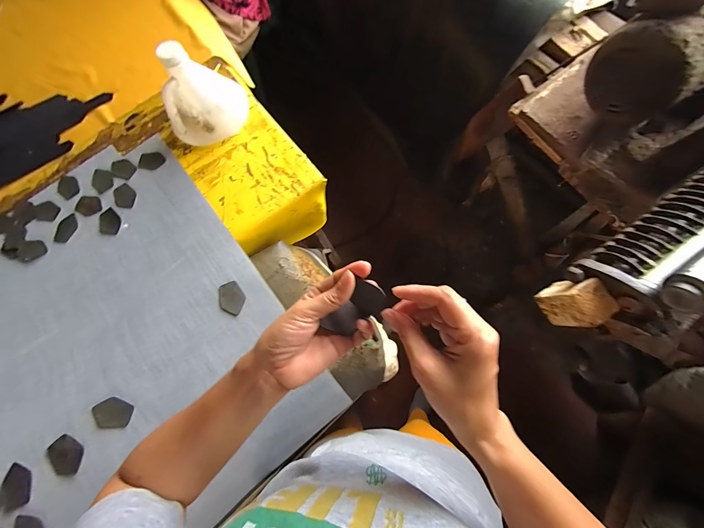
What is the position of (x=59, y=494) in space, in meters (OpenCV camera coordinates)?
(-0.399, 0.315, 0.410)

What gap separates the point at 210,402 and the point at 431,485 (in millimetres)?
245

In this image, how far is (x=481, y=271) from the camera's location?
1.373 m

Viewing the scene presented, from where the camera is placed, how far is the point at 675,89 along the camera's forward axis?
46.2 cm

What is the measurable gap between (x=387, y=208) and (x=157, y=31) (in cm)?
93.9

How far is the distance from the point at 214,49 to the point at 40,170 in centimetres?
45.1

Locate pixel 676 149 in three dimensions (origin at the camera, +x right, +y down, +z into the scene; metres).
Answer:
(0.510, -0.181, 0.471)

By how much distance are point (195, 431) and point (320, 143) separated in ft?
5.007

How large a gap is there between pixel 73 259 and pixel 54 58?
1.596 ft

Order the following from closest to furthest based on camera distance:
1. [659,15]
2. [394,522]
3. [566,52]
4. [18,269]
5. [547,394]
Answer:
1. [394,522]
2. [659,15]
3. [18,269]
4. [566,52]
5. [547,394]

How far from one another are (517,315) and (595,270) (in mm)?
1101

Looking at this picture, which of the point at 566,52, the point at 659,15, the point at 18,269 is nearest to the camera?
the point at 659,15

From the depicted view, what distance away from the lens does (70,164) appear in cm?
61.5

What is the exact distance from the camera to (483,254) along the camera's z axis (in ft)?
4.450

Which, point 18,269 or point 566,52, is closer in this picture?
point 18,269

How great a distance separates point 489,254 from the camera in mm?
1360

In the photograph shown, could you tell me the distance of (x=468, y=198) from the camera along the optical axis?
1.079 m

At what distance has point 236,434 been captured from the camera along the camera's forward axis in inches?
11.59

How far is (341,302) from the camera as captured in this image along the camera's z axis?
26.4 centimetres

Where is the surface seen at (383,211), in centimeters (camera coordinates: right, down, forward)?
(14.5, -23.6, 135.7)

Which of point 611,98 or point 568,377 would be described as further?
point 568,377

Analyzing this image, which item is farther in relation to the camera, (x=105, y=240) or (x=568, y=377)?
(x=568, y=377)

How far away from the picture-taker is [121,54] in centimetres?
67.0
